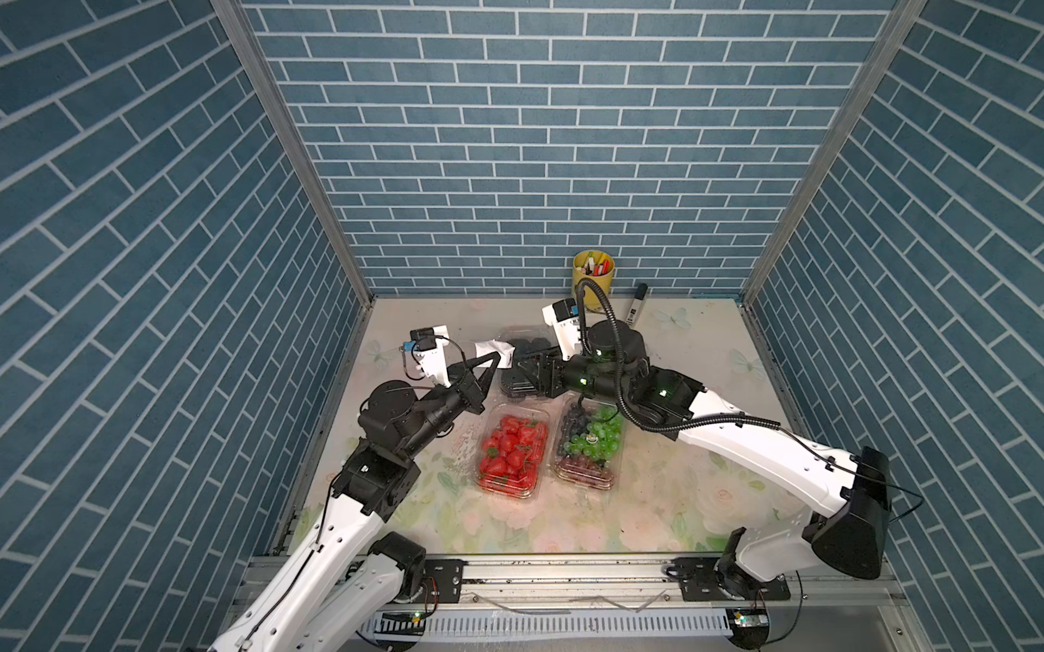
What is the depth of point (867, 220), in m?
0.816
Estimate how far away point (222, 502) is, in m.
0.702
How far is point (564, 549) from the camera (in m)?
0.790
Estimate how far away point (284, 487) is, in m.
0.876
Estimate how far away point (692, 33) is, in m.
0.751
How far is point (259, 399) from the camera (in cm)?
80.5
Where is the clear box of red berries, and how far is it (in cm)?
(514, 441), 87.1 cm
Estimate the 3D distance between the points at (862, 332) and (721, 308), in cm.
42.8
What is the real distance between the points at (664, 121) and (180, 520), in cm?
114.8
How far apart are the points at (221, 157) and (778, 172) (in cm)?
117.4
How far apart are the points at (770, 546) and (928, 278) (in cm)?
53.7
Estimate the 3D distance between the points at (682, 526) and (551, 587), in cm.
29.0
